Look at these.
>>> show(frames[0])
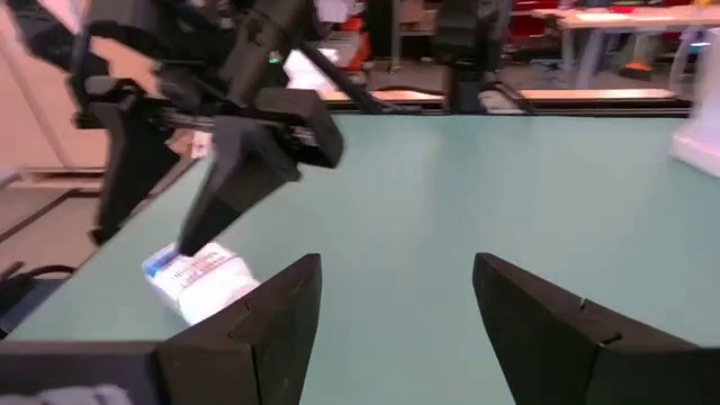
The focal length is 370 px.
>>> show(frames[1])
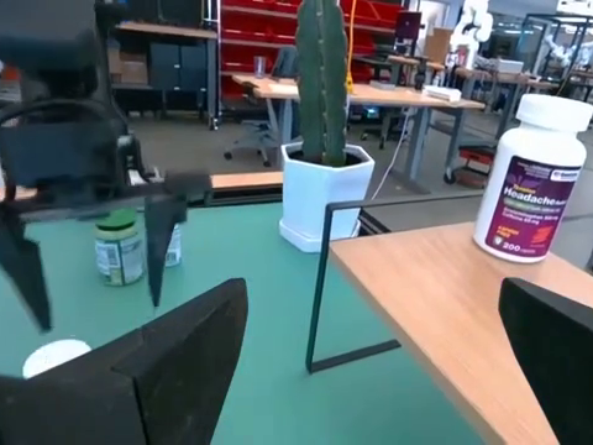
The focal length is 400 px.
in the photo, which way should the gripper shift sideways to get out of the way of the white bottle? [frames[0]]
right
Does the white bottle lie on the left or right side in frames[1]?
right
